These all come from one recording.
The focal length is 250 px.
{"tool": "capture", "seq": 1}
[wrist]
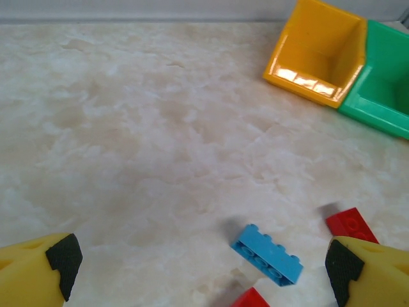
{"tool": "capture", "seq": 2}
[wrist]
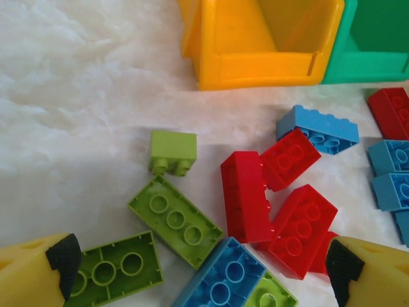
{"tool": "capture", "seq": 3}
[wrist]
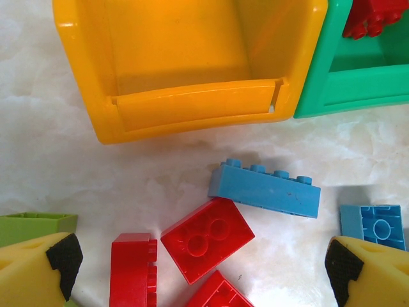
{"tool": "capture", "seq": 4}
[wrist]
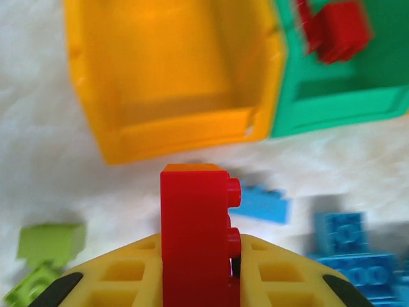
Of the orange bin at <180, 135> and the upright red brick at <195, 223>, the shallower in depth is the upright red brick.
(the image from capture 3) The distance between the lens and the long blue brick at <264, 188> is 5.8 inches.
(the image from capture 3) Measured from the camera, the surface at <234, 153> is 7.2 inches away.
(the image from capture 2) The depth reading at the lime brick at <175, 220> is 6.9 inches.
